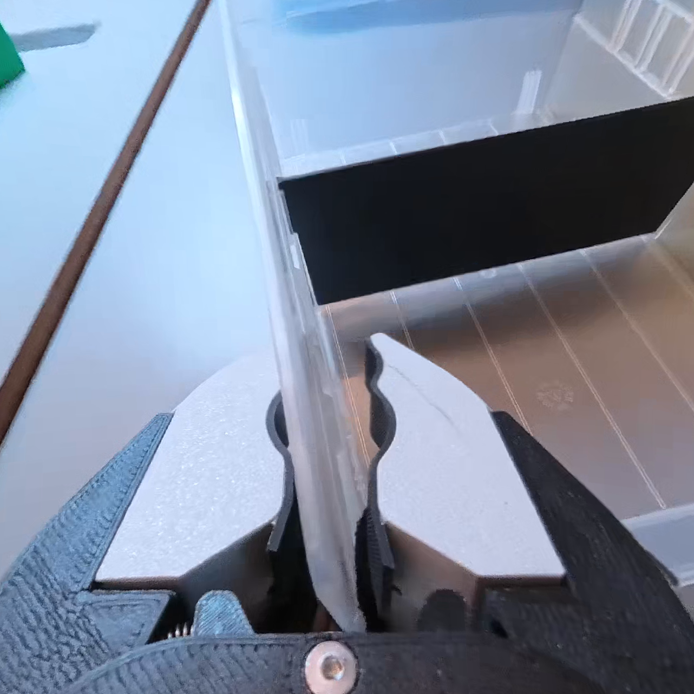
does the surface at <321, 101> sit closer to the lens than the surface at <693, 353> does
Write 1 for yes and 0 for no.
0
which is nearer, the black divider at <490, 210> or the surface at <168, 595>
surface at <168, 595>
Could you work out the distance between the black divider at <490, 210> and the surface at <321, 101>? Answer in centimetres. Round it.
14
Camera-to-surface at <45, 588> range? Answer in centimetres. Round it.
6
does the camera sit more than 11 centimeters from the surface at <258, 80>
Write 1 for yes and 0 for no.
1
